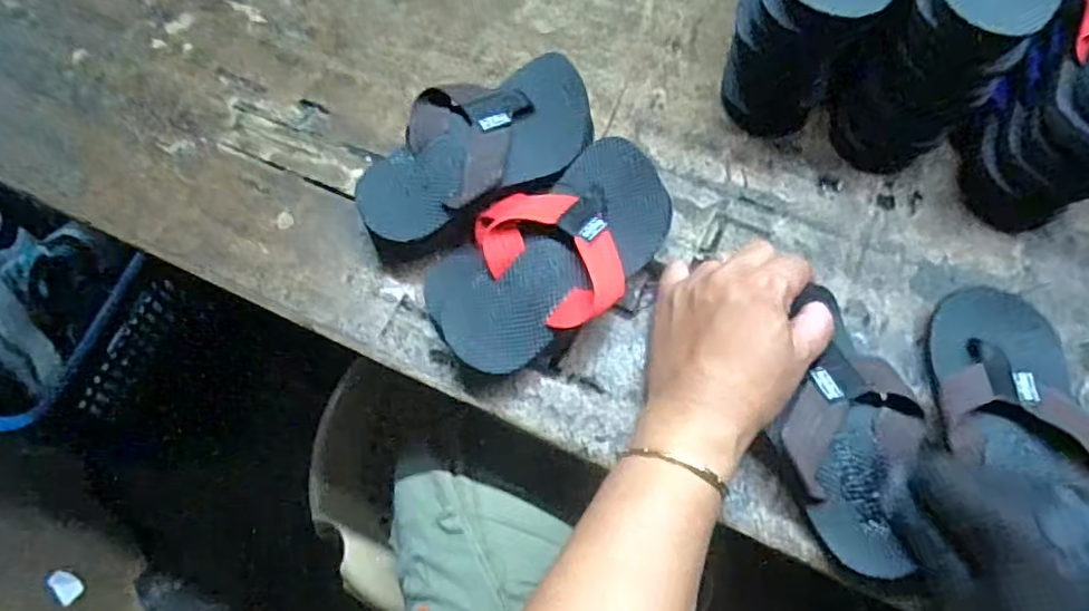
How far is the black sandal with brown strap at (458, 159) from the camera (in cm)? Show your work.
Opposite edges: (363, 222), (579, 73)
Physical span ≈ 17.9 cm
Span in the image = √((579 - 363)² + (222 - 73)²) = 262 px
Focal length ≈ 670 px
Depth = focal length × physical span / span in the image = 670 × 17.9 / 262 = 45.8 cm
